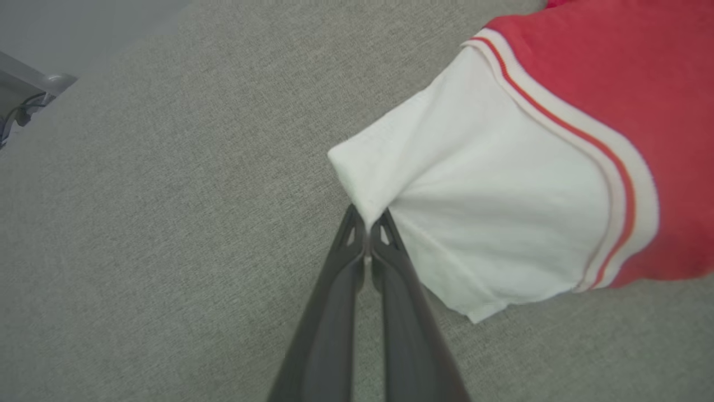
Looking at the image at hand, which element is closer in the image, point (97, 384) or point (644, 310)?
point (644, 310)

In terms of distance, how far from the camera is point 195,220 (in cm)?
16.3

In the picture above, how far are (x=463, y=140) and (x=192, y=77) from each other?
0.187 metres

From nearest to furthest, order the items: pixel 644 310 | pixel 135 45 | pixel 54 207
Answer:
pixel 644 310 < pixel 54 207 < pixel 135 45

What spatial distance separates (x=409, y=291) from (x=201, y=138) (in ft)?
0.547

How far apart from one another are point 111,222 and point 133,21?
40.4 cm

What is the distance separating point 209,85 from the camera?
7.19 inches

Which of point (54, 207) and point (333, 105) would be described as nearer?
point (333, 105)

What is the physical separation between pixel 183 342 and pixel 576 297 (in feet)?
0.678

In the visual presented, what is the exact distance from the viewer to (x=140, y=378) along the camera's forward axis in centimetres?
15.2

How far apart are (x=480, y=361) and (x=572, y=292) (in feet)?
0.184

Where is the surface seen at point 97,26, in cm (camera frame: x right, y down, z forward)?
(-38.1, -25.7, 37.1)

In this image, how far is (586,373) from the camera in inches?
4.97

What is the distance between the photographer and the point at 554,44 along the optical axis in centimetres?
14.0

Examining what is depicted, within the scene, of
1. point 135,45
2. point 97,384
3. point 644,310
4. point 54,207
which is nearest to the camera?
point 644,310

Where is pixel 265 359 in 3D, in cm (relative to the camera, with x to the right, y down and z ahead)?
(-4.7, 8.3, 14.3)

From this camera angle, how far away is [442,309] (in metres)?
0.137

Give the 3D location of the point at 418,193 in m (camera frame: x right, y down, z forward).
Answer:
(0.026, -0.003, 0.113)

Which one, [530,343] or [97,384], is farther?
[97,384]

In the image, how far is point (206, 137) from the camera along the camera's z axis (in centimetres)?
17.3

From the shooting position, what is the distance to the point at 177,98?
18.5cm

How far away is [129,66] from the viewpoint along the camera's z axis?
0.208 m

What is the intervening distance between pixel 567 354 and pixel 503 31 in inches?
6.52
